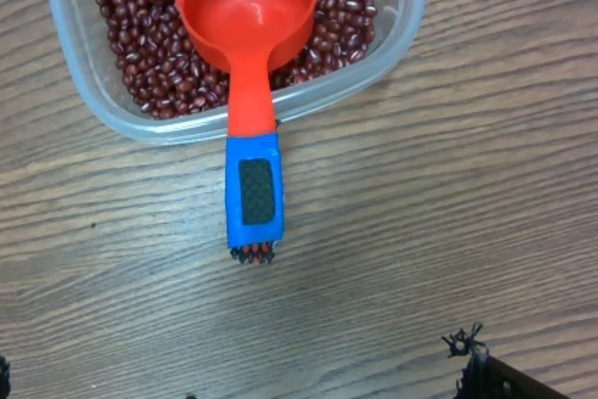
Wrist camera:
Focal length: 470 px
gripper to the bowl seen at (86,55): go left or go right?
left
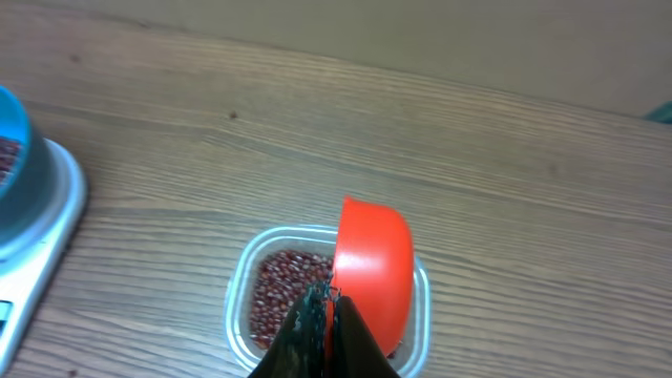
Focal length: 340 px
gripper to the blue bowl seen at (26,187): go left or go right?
left
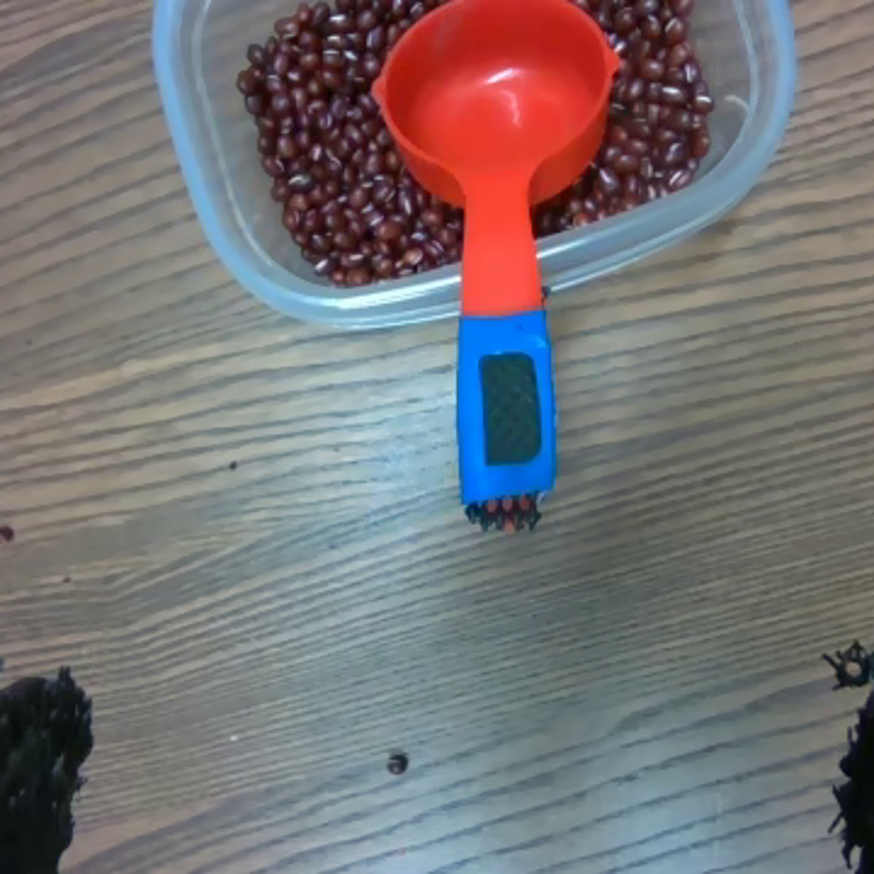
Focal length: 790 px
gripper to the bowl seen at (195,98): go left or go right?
left
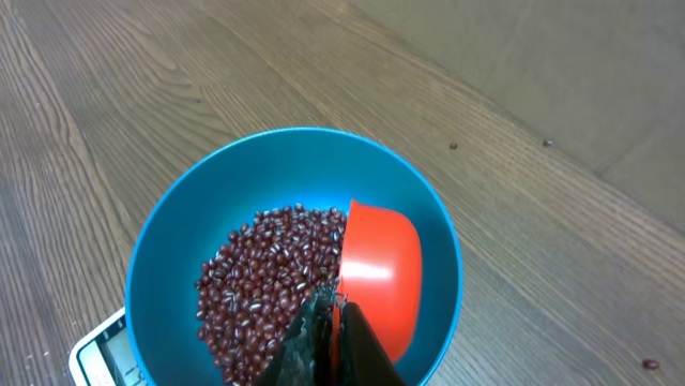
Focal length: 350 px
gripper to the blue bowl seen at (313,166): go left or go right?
left
